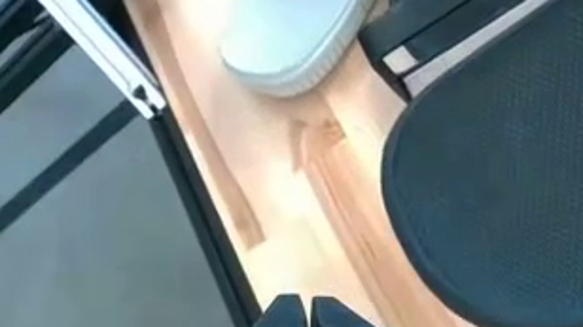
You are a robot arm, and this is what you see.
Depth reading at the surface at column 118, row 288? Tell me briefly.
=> 1.477 meters or so.
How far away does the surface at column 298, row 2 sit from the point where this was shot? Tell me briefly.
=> It's 0.376 meters away.
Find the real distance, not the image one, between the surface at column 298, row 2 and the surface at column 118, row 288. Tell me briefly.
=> 1.248 meters
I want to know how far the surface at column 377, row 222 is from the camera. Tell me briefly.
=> Approximately 0.347 meters.
